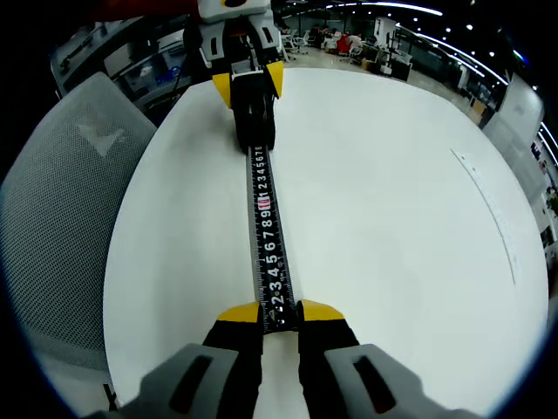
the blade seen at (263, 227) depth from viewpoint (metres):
0.145
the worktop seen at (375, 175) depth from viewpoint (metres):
0.193
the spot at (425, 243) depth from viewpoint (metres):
0.146
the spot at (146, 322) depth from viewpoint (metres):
0.113
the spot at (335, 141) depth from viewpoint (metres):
0.225
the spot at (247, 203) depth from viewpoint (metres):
0.175
